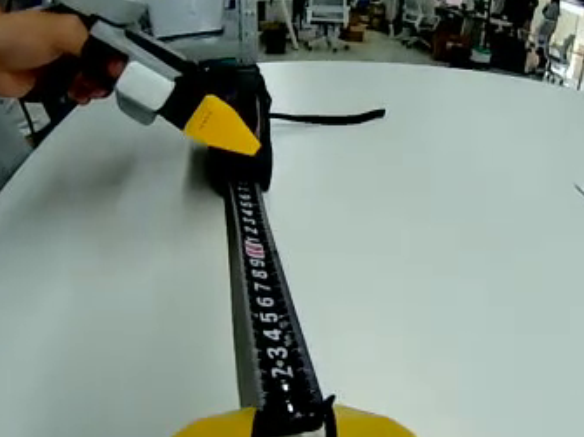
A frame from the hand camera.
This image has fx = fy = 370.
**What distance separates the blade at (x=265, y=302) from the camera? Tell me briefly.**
Estimated at 16 cm.

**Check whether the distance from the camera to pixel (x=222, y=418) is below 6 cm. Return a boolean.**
False

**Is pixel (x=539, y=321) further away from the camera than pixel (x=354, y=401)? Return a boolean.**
True

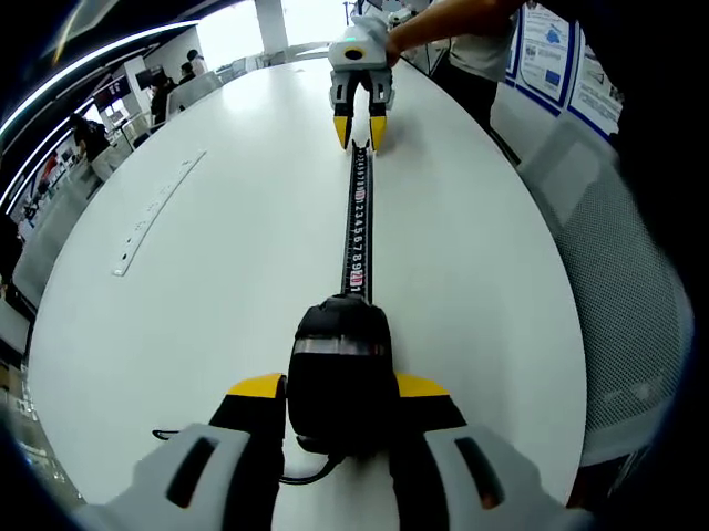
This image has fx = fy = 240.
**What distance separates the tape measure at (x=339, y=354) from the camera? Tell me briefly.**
Estimated at 8 cm.

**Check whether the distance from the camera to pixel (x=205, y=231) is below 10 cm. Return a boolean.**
False

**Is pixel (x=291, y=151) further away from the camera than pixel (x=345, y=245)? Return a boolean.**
True

